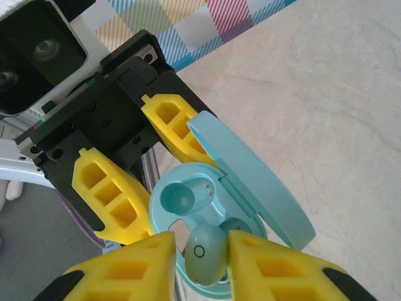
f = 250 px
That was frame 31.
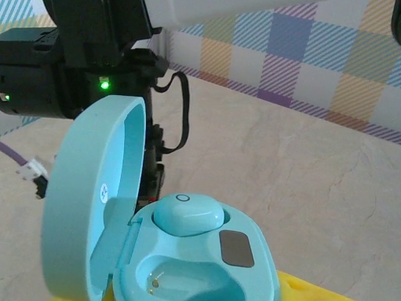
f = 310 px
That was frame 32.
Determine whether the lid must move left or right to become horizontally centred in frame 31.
Left
